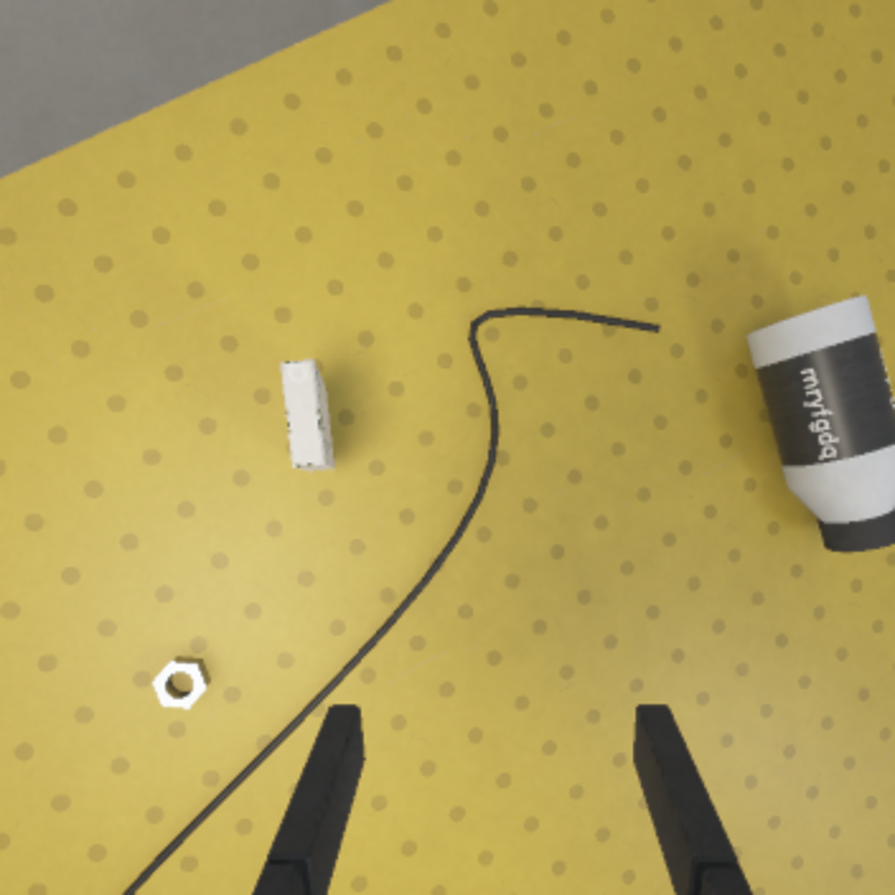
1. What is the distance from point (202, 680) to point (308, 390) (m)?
0.120 m
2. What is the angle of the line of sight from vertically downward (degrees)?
8 degrees
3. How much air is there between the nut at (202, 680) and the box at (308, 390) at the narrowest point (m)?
0.084 m
